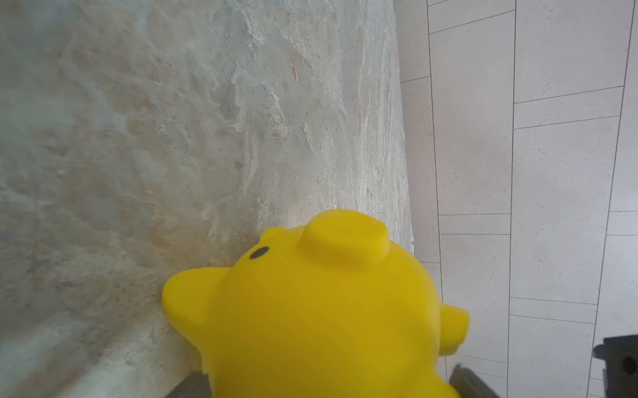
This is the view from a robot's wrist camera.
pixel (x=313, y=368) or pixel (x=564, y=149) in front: pixel (x=313, y=368)
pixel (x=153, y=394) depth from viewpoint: 110 mm
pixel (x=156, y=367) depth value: 112 mm
